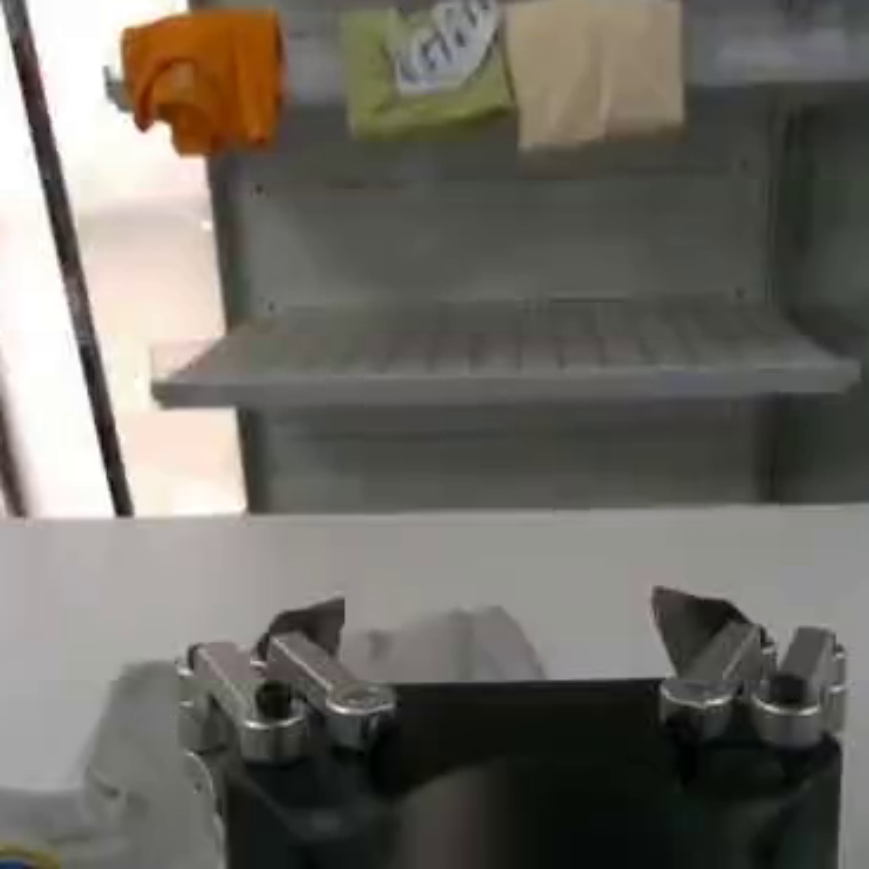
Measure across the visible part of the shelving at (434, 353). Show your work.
Actual span ~ 93.1 cm
Edges: (153, 361), (817, 344)
Span in pixels = sqrt((817 - 153)**2 + (361 - 344)**2) = 664 px
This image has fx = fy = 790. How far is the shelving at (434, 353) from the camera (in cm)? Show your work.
Depth = focal length * actual span / span in pixels = 790 * 93.1 / 664 = 110.8 cm
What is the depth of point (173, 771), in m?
0.288
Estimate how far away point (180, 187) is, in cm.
149.5
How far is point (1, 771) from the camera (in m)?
0.293
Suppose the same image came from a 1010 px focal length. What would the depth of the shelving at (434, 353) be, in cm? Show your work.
Depth = focal length * actual span / span in pixels = 1010 * 93.1 / 664 = 141.6 cm
